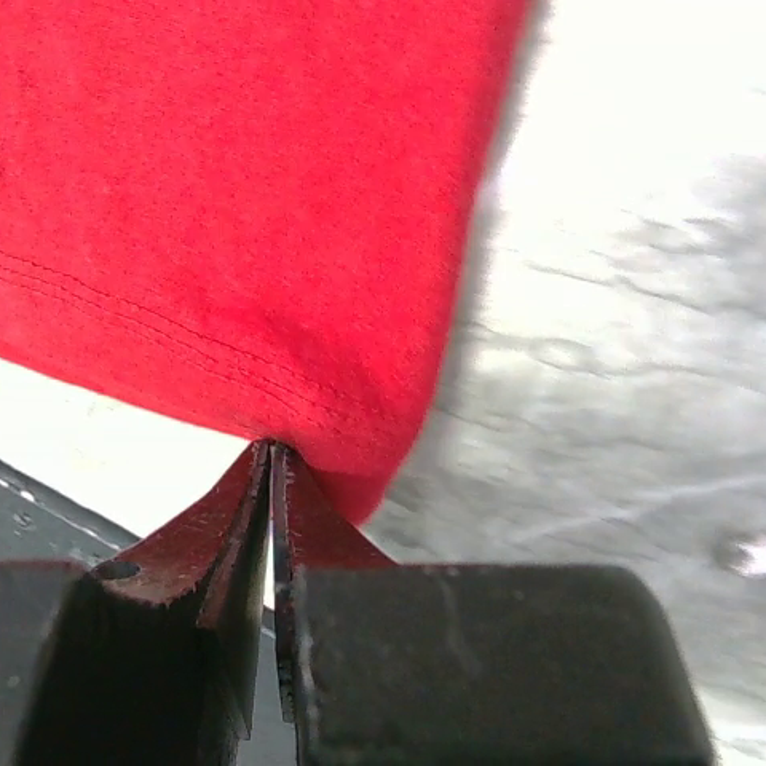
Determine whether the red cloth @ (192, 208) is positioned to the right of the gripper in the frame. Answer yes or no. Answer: No
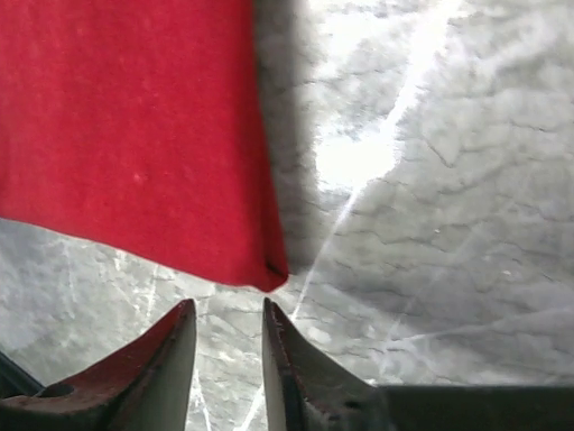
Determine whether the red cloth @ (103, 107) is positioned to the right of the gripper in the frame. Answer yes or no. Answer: No
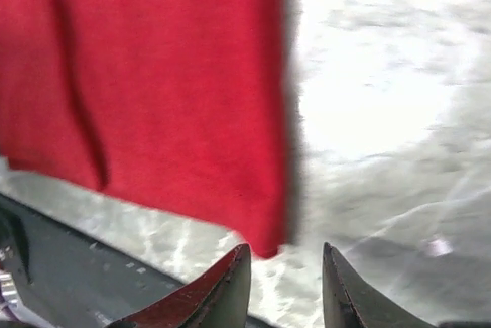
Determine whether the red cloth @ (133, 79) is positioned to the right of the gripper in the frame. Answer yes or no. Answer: No
